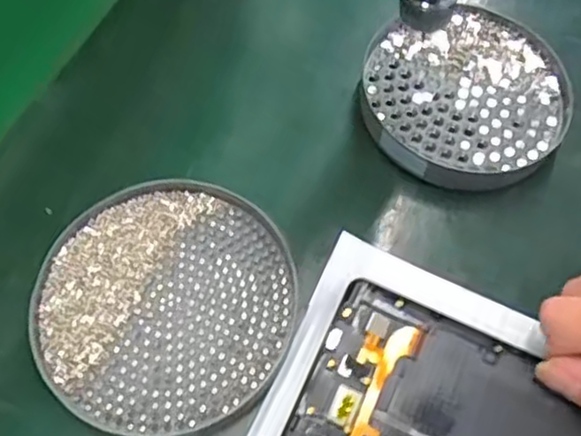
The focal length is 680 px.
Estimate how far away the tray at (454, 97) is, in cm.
38.9
